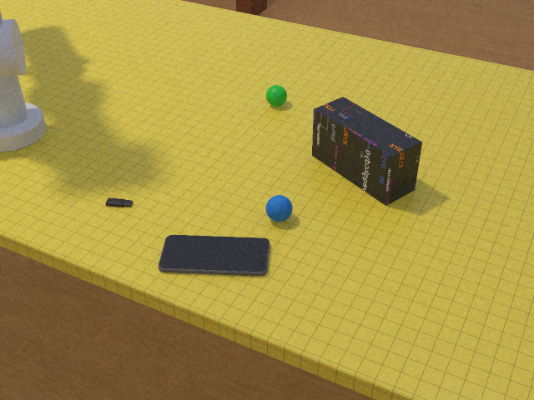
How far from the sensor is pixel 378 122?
1044mm

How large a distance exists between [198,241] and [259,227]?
0.313 feet

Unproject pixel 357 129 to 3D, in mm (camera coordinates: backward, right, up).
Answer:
(-1030, 139, 108)

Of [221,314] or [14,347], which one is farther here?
[14,347]

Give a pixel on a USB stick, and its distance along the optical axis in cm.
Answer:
(118,202), 103.1 cm

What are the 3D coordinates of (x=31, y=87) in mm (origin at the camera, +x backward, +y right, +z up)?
(-1336, -468, 223)

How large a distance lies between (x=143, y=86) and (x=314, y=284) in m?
0.634

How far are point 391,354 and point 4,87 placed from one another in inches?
29.79

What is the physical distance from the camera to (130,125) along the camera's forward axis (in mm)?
1221

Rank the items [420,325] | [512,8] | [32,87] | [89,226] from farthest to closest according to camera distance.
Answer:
[512,8] > [32,87] > [89,226] > [420,325]

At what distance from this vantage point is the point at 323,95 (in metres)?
1.299

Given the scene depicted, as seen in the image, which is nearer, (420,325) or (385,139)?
(420,325)

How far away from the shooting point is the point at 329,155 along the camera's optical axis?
1.097 m

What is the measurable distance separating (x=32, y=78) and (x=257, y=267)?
2.395ft

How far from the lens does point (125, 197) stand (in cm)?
105.4

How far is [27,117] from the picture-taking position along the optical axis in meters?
1.178

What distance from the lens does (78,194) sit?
3.480 ft

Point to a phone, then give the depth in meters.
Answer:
[214,255], 0.935 meters

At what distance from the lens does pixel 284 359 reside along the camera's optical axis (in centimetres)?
83.1
